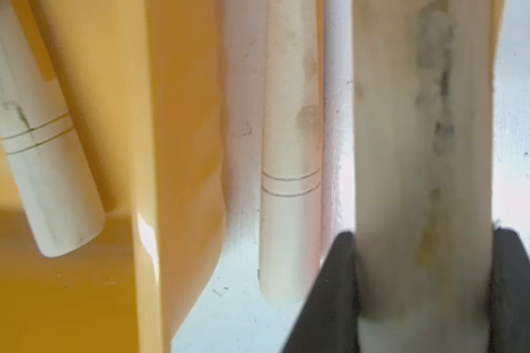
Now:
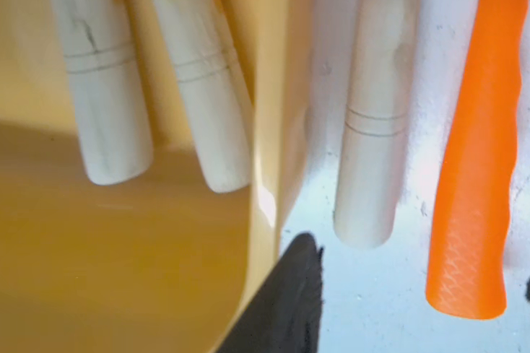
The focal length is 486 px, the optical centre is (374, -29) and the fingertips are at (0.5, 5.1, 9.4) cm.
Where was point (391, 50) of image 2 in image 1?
[295, 114]
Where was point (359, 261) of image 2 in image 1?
[282, 316]
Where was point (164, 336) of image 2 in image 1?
out of view
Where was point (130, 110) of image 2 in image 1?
[71, 181]
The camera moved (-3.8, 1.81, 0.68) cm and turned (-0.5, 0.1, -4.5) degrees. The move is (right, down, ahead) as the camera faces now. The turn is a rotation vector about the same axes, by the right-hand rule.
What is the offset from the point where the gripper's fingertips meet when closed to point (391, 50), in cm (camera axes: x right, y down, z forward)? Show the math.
In image 1: (295, 114)
Lens distortion: small
Corrected for the turn = (295, 114) rotated by (0.5, -0.1, 4.5) degrees = (284, 103)
Disparity in x = 284 - 391 = -107 px
Pixels from centre = 284 - 374 = -90 px
Depth = (focal length * move right - pixels from centre * move ahead) / disparity = (486 * (-3.8) - (-90) * 0.68) / (-107) = (-1846.8 - (-61.2)) / (-107) = -1785.6 / (-107) = 16.7 cm
Right of the camera = (x - centre x) * depth / focal length = (391 - 374) * 16.7 / 486 = 0.6 cm
Down from the camera = (y - centre y) * depth / focal length = (50 - (-29)) * 16.7 / 486 = 2.7 cm
Offset = (right, down, depth) - fingertips = (0.6, 2.7, 16.7) - (0.5, 5.1, 9.4) = (0.1, -2.4, 7.3) cm
Would closing now pinch that exact spot? no
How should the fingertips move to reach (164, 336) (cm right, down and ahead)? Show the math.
In image 1: out of view, so can't triangulate
Depth by eye: about 15.7 cm
Right of the camera: about -6.9 cm
Down from the camera: about 11.0 cm
Offset = (right, down, depth) - fingertips = (-6.9, 11.0, 15.7) - (0.5, 5.1, 9.4) = (-7.4, 5.9, 6.3) cm
Would closing now pinch that exact spot? no
